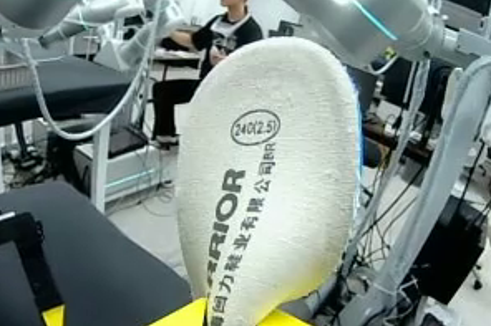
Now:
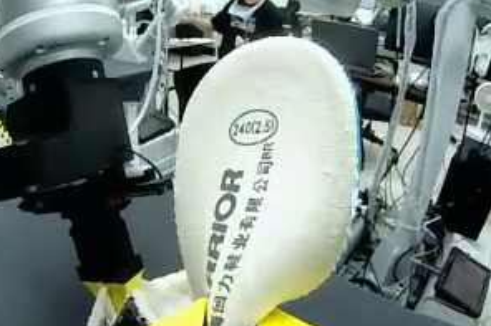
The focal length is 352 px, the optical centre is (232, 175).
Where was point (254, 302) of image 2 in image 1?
moved
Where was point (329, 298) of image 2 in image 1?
out of view
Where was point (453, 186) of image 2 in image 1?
[432, 248]
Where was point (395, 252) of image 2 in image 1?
[367, 312]
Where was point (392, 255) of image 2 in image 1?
[363, 315]
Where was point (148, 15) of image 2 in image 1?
[137, 22]
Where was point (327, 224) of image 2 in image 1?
moved
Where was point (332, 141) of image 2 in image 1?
moved
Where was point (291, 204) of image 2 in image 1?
moved
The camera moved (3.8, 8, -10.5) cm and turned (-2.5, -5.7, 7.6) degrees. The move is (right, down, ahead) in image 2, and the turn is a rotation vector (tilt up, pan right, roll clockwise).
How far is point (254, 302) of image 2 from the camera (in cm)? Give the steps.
In image 1: it moved, so can't triangulate
Estimated depth ≈ 9.8 cm
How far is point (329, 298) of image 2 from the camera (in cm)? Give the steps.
In image 1: out of view, so can't triangulate
Estimated depth ≈ 40.5 cm
